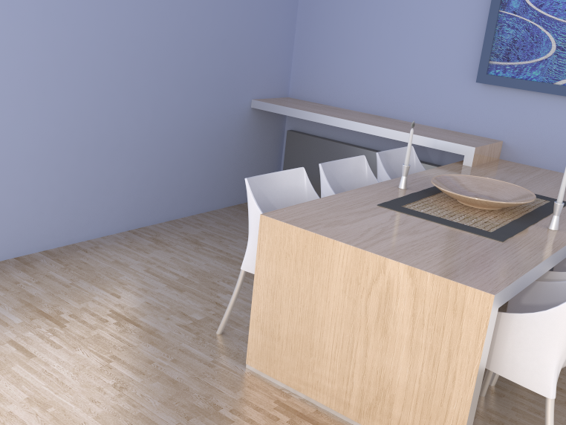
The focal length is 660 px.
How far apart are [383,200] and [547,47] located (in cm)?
176

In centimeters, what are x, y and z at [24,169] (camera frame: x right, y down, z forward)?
(-146, -24, 372)

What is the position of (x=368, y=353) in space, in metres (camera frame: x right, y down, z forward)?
(0.32, 0.53, 2.49)

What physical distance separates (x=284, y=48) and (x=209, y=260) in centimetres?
203

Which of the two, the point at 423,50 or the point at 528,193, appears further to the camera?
the point at 423,50

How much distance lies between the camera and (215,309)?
11.3 feet

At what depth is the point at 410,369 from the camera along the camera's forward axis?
239cm

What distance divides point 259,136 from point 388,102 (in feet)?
3.49

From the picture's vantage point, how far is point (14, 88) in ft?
11.6

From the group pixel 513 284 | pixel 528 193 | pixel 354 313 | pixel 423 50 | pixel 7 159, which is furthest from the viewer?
pixel 423 50

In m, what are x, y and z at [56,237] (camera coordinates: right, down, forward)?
(-1.38, 0.15, 4.00)

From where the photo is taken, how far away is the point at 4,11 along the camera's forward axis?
339 centimetres

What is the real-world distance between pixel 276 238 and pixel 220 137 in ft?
7.83

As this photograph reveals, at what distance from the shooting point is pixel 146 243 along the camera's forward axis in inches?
168

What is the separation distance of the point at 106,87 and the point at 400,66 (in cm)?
209

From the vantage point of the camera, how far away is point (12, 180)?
368cm

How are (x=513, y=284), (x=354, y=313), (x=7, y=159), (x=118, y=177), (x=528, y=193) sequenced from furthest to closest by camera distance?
(x=118, y=177), (x=7, y=159), (x=528, y=193), (x=354, y=313), (x=513, y=284)

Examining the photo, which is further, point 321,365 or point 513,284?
point 321,365

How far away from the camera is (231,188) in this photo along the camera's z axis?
5176 millimetres

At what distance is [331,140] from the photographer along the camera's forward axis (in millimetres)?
5163

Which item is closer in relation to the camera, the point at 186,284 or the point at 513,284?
the point at 513,284

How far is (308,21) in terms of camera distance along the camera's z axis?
5193mm

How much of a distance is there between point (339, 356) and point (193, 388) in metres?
0.63
